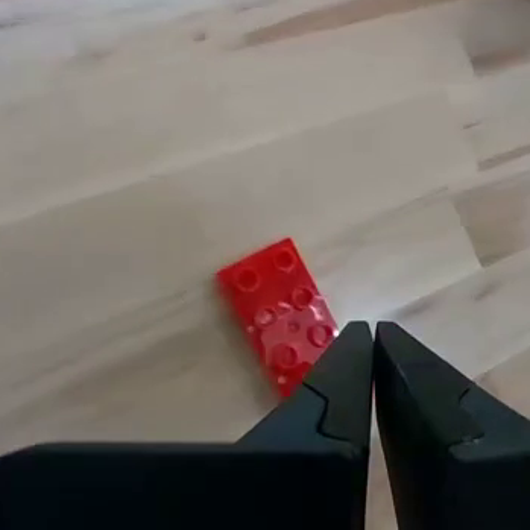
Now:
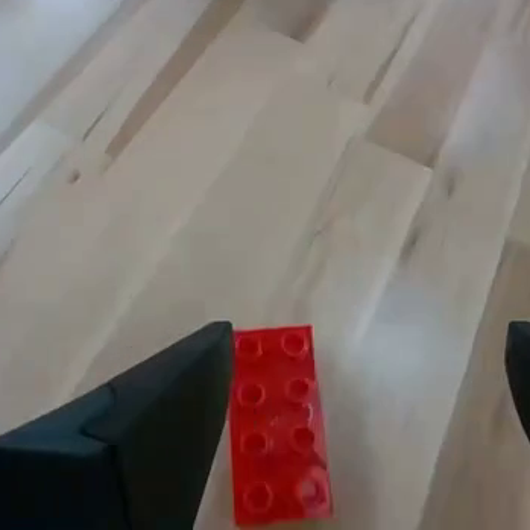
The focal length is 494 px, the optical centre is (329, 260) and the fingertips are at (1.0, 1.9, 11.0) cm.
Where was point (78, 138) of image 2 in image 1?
[232, 7]
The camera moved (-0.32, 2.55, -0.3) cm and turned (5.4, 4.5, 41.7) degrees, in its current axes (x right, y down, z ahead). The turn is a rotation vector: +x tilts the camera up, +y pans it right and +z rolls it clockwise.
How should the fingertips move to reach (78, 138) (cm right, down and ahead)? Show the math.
Same point in image 1: (232, 7)
Lens distortion: small
Corrected for the turn = (232, 7) rotated by (-5.4, -4.5, -41.7) degrees = (69, 192)
Disparity in y = 192 - 138 = 54 px
Pixels from centre = 192 - 260 = -68 px
Depth = (focal length · move down - pixels from centre · move ahead) / disparity = (494 · 2.55 - (-68) · (-0.3)) / 54 = (1259.7 - 20.4) / 54 = 1239.3 / 54 = 22.9 cm
Right of the camera = (x - centre x) · depth / focal length = (78 - 329) · 22.9 / 494 = -11.6 cm
Down from the camera = (y - centre y) · depth / focal length = (138 - 260) · 22.9 / 494 = -5.7 cm
From the fingertips = (right, down, depth) - fingertips = (-11.6, -5.7, 22.9) - (1.0, 1.9, 11.0) = (-12.6, -7.6, 11.9) cm
Between the fingers? no
